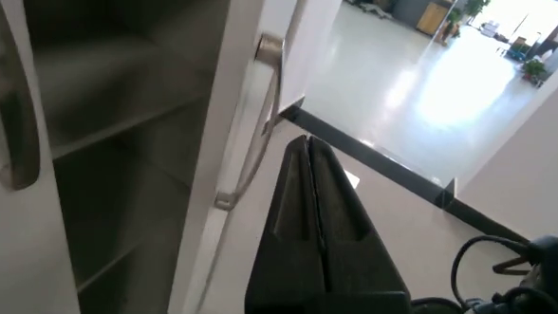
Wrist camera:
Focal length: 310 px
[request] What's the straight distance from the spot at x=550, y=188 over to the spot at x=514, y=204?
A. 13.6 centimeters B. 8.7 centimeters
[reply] A. 13.6 centimeters
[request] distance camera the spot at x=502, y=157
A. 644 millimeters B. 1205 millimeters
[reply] B. 1205 millimeters
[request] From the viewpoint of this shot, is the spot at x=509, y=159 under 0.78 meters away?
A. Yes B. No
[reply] B. No
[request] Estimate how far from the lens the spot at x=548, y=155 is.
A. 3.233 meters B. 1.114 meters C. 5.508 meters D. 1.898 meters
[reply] B. 1.114 meters
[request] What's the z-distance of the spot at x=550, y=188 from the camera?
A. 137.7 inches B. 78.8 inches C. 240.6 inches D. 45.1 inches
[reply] D. 45.1 inches
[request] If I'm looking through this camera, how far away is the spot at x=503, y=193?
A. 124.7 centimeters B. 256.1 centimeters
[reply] A. 124.7 centimeters
